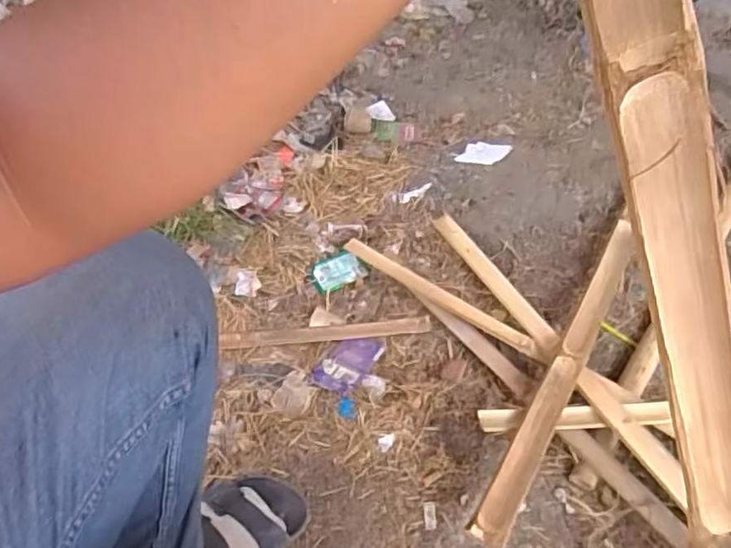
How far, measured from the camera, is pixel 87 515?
0.43 m

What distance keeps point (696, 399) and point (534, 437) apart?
1.365ft

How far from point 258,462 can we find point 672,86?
0.68 meters

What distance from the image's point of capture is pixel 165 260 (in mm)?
482

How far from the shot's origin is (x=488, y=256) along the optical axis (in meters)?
1.02

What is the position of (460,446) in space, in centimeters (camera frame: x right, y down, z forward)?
(13.0, 23.7, 82.3)

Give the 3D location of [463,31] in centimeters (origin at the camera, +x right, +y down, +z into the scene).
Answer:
(23.3, -57.8, 142.6)

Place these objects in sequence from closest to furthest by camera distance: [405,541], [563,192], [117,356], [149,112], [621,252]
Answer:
[149,112]
[117,356]
[405,541]
[621,252]
[563,192]

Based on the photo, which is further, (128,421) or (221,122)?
(128,421)

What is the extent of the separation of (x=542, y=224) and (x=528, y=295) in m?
0.17

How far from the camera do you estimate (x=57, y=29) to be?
0.24 metres

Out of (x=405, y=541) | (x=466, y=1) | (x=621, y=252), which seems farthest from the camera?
(x=466, y=1)

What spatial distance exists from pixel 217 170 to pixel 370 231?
2.645ft

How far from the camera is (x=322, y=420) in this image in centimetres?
83.8

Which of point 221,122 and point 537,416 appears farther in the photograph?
point 537,416

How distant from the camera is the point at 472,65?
4.402 ft

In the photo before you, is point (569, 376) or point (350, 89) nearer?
point (569, 376)

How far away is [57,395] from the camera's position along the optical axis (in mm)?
415

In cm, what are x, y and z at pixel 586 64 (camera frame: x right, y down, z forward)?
(50.2, -47.7, 137.5)

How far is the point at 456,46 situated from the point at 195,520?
3.917ft

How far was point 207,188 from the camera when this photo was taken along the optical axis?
266mm

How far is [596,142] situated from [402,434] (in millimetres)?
712

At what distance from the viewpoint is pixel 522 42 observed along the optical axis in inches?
54.91
